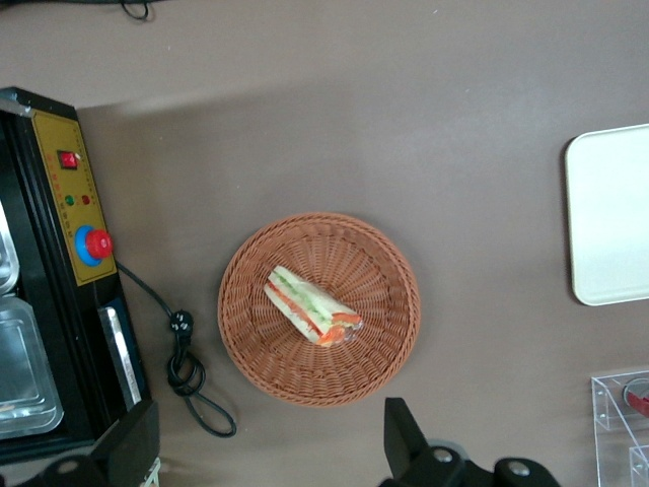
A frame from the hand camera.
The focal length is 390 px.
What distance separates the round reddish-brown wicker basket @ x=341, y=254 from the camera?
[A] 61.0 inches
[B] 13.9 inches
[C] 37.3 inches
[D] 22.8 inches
D

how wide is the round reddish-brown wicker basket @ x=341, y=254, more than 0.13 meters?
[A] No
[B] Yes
B

